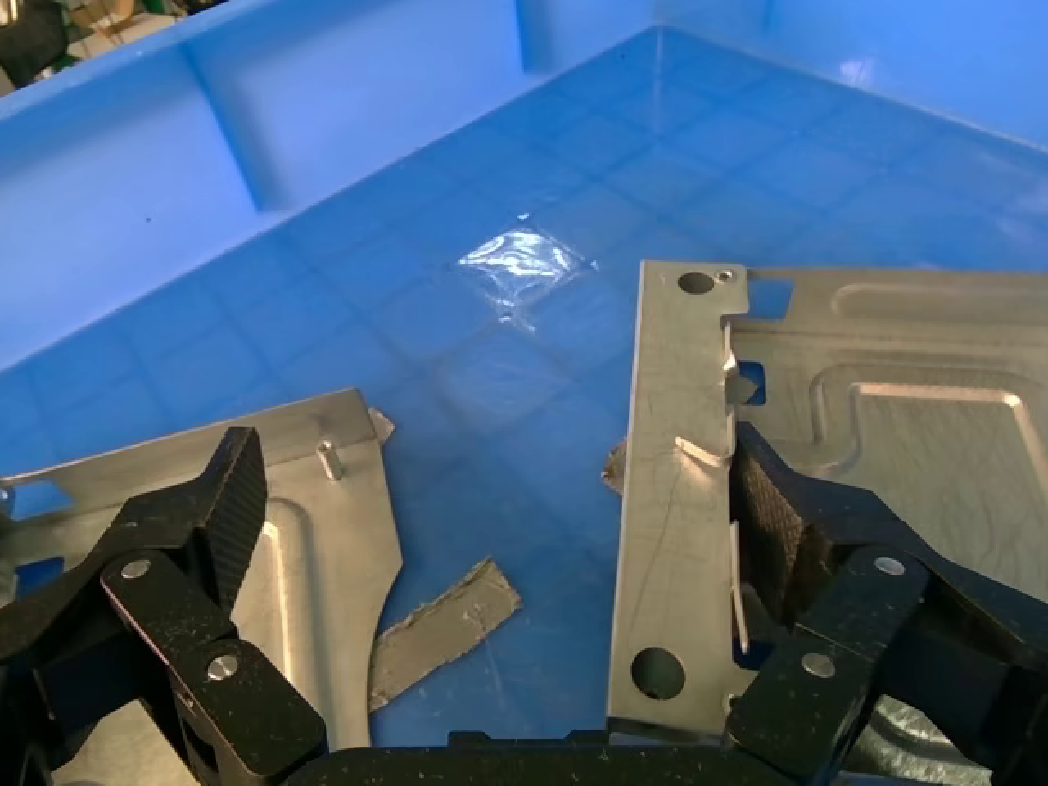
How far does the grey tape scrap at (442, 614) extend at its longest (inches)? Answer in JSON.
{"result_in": 1.4}
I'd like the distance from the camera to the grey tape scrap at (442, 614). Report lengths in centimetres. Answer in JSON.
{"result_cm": 14.9}
